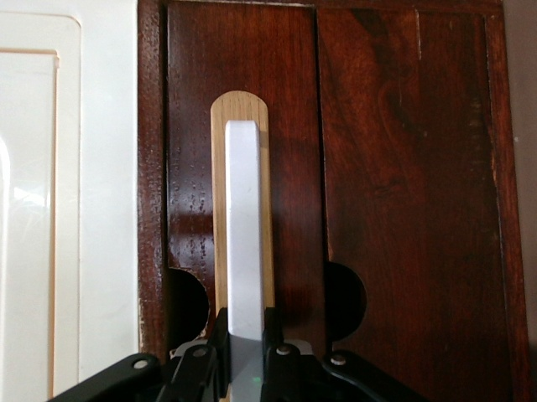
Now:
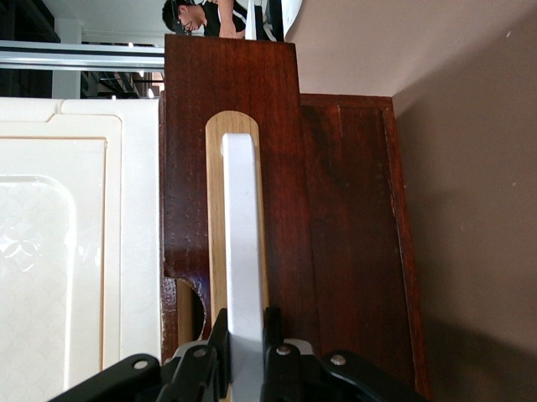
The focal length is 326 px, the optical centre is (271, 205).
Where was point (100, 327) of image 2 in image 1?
[49, 338]
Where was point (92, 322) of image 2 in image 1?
[38, 329]
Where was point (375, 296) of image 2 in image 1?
[460, 304]
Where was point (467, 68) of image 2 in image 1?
out of view
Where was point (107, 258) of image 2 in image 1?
[60, 236]
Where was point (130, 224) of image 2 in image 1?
[94, 186]
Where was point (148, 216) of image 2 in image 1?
[120, 174]
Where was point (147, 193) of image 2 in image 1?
[119, 140]
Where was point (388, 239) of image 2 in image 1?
[484, 220]
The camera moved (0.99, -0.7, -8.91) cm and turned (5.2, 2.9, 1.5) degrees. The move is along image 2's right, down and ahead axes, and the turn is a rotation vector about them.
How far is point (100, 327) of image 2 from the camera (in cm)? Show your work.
Same point in image 1: (49, 338)
Lens distortion: small
With the camera's turn undone = (49, 338) rotated by (-5.2, -2.9, -1.5) degrees = (17, 386)
Shift in x = 17 − 100 = -83 px
Pixels from centre = 17 − 271 = -254 px
Depth = (focal length × move right − pixels from centre × move ahead) ÷ shift = (326 × 0.99 − (-254) × (-8.91)) ÷ (-83) = (322.74 − 2263.14) ÷ (-83) = -1940.4 ÷ (-83) = 23.4 cm
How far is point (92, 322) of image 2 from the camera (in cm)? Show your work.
Same point in image 1: (38, 329)
Lens distortion: small
With the camera's turn undone = (38, 329) rotated by (-5.2, -2.9, -1.5) degrees = (5, 377)
Shift in x = 5 − 92 = -87 px
Pixels from centre = 5 − 271 = -266 px
Depth = (focal length × move right − pixels from centre × move ahead) ÷ shift = (326 × 0.99 − (-266) × (-8.91)) ÷ (-87) = (322.74 − 2370.06) ÷ (-87) = -2047.32 ÷ (-87) = 23.5 cm
